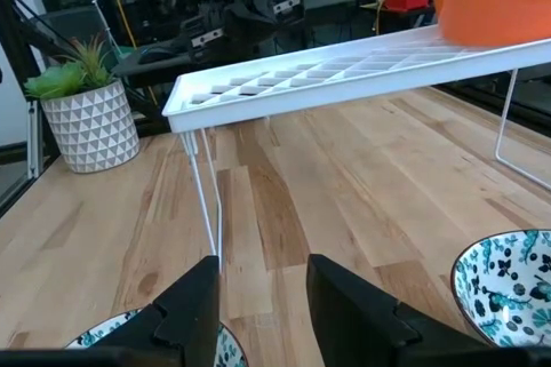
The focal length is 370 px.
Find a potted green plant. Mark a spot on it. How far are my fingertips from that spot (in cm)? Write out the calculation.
Where the fingertips would meet: pixel (266, 268), depth ≈ 10.9 cm
Potted green plant: pixel (77, 89), depth ≈ 58.1 cm
Ahead = object depth − fingertip depth = 58.1 − 10.9 = 47.2 cm
Right of the fingertips ≈ -25.4 cm
Down from the fingertips ≈ -20.3 cm
Total distance = √(ahead² + right² + down²) = √(47.2² + (-25.4)² + (-20.3)²) = 57.3 cm
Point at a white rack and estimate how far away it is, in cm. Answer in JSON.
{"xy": [351, 76], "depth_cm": 27.5}
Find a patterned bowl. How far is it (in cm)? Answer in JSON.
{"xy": [520, 273], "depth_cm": 23.3}
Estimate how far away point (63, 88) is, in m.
0.567
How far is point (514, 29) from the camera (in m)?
0.257
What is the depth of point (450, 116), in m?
0.551
